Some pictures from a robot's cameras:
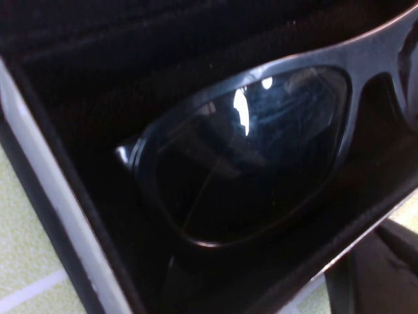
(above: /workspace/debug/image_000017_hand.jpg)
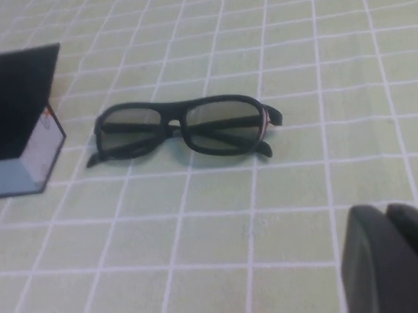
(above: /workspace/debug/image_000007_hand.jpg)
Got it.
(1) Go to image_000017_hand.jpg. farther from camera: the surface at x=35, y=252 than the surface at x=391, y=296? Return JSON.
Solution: {"estimate": true}
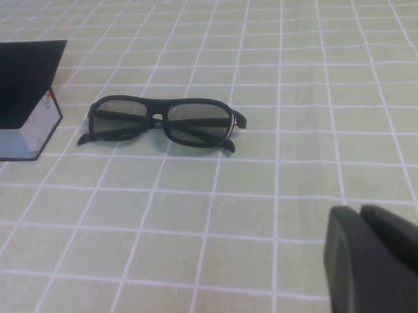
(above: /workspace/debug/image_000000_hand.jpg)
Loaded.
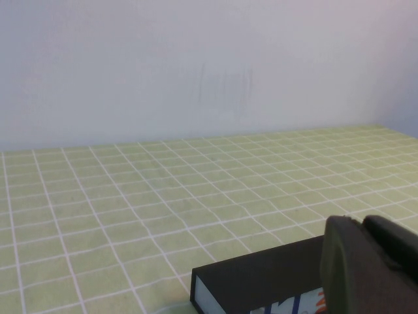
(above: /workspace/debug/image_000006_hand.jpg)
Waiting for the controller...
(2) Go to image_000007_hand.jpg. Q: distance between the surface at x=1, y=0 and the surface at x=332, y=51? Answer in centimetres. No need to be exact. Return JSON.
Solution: {"estimate_cm": 56}
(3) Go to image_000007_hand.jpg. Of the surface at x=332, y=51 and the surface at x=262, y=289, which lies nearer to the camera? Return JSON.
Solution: {"estimate": "surface at x=262, y=289"}
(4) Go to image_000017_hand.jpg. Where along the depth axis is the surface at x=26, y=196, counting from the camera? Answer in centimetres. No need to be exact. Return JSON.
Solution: {"estimate_cm": 10}
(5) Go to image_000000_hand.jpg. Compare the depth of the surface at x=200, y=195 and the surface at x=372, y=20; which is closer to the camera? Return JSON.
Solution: {"estimate": "surface at x=200, y=195"}
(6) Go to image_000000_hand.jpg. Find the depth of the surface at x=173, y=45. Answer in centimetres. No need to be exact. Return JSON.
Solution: {"estimate_cm": 52}
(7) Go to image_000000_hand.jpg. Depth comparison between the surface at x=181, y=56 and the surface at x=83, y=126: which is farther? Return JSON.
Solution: {"estimate": "surface at x=181, y=56"}
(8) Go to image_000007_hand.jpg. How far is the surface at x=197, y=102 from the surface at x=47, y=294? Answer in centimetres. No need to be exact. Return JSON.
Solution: {"estimate_cm": 18}
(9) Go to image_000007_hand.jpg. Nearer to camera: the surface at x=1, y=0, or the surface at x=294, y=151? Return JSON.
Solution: {"estimate": "surface at x=294, y=151"}
